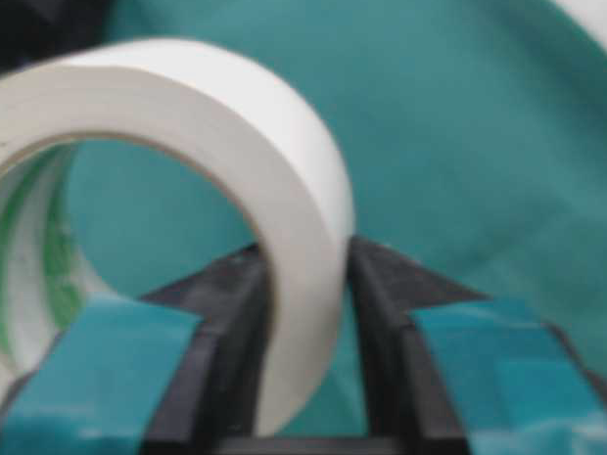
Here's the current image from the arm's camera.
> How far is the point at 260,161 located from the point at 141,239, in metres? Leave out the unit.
0.344
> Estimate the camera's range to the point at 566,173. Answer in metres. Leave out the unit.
0.384
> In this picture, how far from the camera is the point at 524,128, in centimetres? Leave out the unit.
40.3
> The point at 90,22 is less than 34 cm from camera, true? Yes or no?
no
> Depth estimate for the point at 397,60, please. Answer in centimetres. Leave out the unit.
44.6
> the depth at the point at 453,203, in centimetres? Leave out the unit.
40.0
